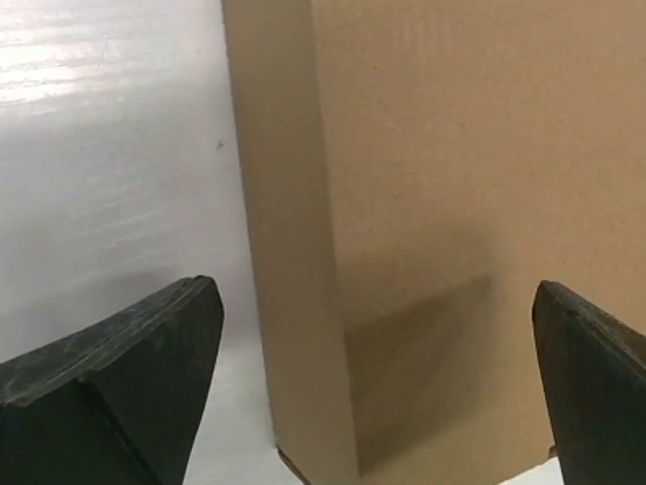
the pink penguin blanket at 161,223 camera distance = no pink penguin blanket in this image
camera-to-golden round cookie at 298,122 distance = not in view
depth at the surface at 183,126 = 18.6 cm
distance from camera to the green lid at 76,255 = green lid not visible
